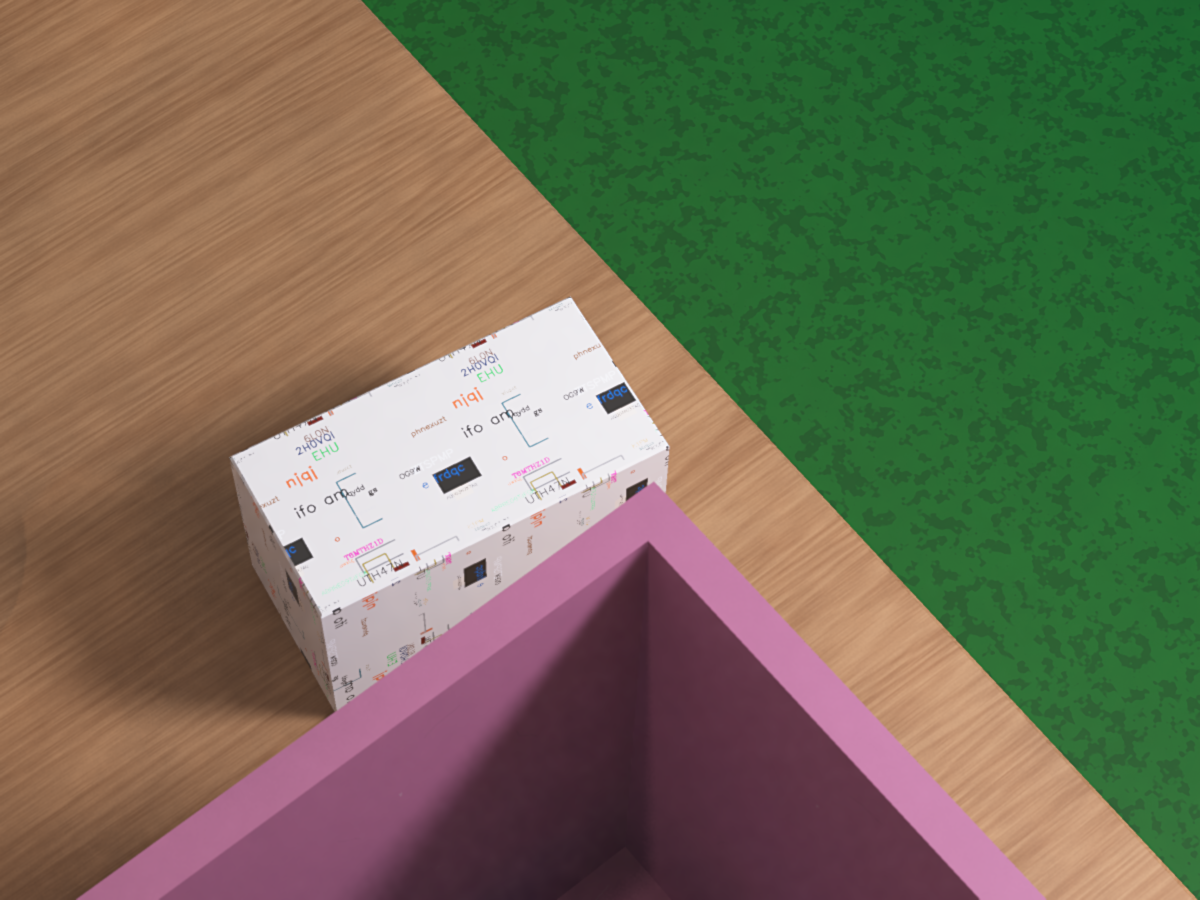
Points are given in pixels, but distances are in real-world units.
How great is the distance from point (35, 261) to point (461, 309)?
0.15m

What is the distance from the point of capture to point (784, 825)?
713 millimetres

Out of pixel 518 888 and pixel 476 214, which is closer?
pixel 518 888

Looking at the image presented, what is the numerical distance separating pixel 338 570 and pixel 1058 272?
3.428 ft

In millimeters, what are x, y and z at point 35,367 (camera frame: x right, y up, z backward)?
(-199, 29, -945)

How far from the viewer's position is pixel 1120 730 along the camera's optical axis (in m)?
1.62

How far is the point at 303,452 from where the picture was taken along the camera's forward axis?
841 millimetres

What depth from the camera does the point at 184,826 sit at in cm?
63.1

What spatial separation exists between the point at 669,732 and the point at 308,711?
6.99 inches

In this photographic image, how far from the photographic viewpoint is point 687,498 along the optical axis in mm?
924

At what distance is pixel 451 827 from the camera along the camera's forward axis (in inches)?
28.65

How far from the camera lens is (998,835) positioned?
867 millimetres

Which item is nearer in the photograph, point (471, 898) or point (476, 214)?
point (471, 898)

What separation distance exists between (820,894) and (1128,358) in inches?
42.56

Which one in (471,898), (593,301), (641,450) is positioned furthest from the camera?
(593,301)

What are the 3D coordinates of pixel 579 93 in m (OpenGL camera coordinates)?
(-0.014, 0.245, -1.844)

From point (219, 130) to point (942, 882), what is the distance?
47.5cm

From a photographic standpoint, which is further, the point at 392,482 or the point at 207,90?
the point at 207,90

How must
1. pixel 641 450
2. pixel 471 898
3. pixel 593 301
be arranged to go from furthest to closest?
pixel 593 301, pixel 641 450, pixel 471 898

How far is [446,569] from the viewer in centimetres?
83.3

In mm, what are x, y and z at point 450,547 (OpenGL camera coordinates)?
(-46, -30, -826)

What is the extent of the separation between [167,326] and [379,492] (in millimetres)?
157

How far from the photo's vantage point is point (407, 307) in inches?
37.77
